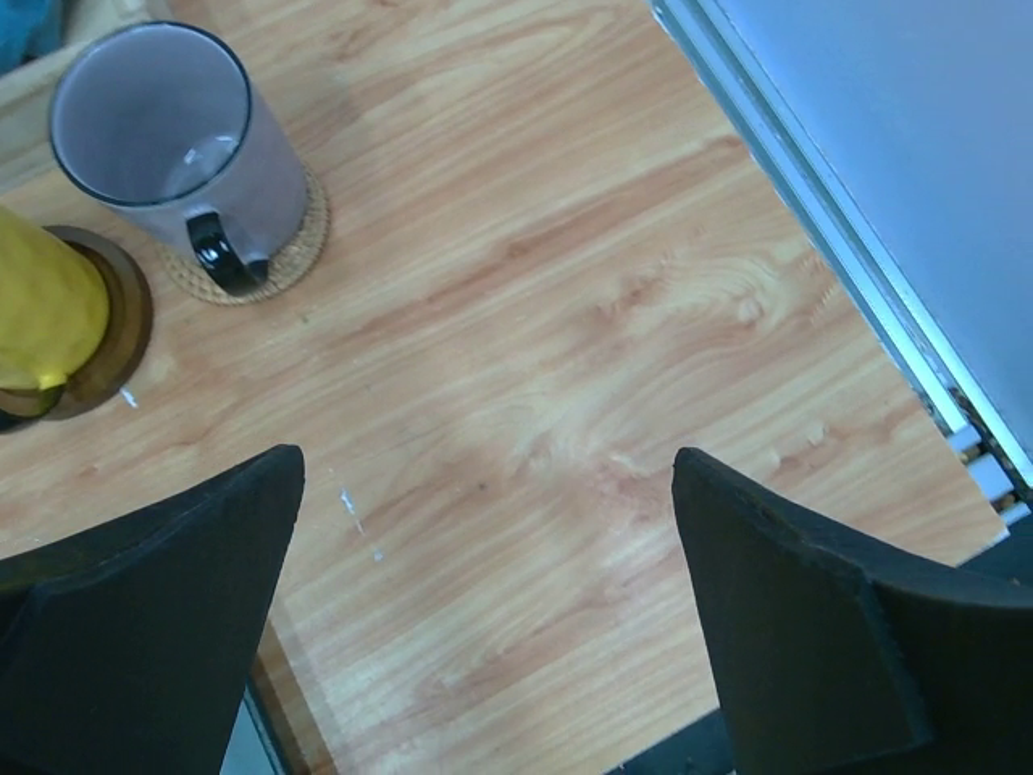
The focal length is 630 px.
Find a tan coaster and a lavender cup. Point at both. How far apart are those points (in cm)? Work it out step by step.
Tan coaster: pixel (304, 239), depth: about 35.1 cm
Lavender cup: pixel (168, 138), depth: about 32.8 cm
Offset across the image: about 8.1 cm
Depth offset = 35.1 - 32.8 = 2.3 cm
Total distance = sqrt(offset across the image^2 + depth offset^2) = sqrt(8.1^2 + 2.3^2) = 8.4 cm
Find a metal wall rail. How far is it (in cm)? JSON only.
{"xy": [840, 210], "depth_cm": 36.7}
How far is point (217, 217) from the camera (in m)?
0.269
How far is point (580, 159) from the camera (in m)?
0.360
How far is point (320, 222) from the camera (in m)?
0.355
